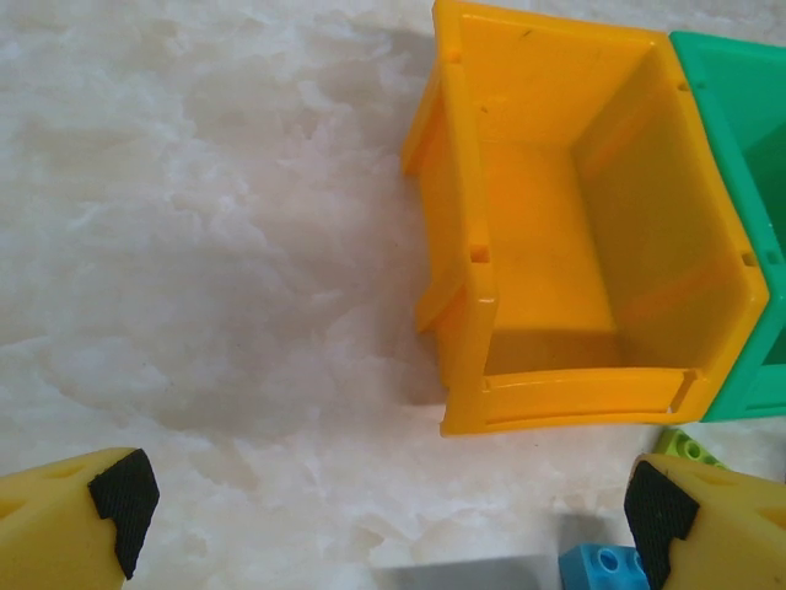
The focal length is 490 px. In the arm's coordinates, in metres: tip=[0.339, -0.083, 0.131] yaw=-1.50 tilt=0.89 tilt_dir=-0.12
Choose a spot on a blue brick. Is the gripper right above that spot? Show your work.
Blue brick: at (603, 568)
Going straight down, the gripper lands at: (321, 493)
Error right in the picture ≈ 0.111 m
Error up in the picture ≈ -0.028 m
Picture right, in the arm's axes = (cos(yaw), sin(yaw)) = (cos(-1.50), sin(-1.50)) = (0.071, -0.997)
Picture up, in the arm's axes = (-sin(yaw), cos(yaw)) = (0.997, 0.071)
Move = error right × picture right + error up × picture up = 0.111 × (0.071, -0.997) + (-0.028) × (0.997, 0.071) = (-0.020, -0.113) m
Target = tip + move = (0.339, -0.083) + (-0.020, -0.113) = (0.319, -0.196) m
Length of the move = √((-0.020)² + (-0.113)²) = 0.115 m
Lined up (within 0.02 m)? 0.115 ≥ 0.02, so no
